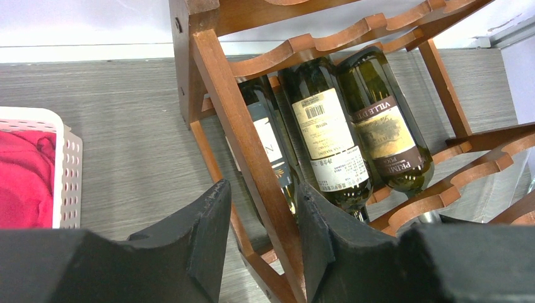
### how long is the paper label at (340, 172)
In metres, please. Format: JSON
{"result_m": 0.063}

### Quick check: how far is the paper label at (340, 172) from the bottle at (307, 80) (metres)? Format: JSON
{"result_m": 0.122}

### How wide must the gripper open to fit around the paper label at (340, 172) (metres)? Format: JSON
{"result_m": 0.045}

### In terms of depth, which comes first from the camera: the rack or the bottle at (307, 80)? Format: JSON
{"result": "rack"}

